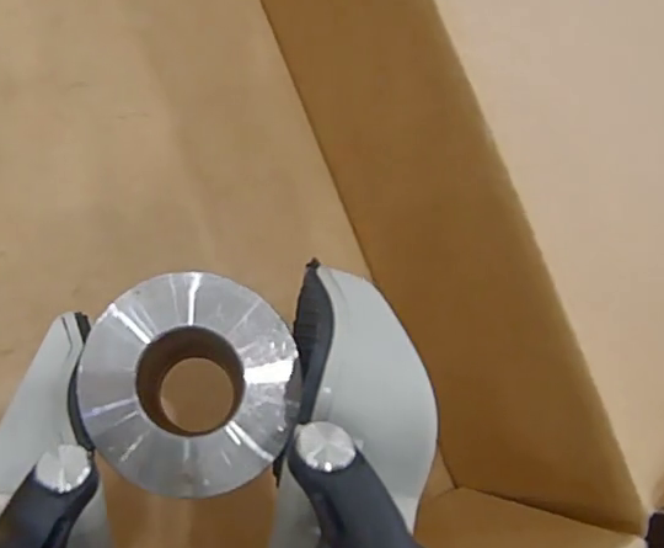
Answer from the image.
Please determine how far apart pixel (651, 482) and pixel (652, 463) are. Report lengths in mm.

4 mm.

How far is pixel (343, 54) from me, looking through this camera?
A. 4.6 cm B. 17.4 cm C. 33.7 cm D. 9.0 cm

B

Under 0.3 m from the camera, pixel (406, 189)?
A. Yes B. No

A

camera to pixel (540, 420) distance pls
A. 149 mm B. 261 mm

A

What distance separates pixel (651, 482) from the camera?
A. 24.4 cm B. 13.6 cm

B

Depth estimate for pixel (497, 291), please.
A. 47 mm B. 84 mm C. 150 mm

C

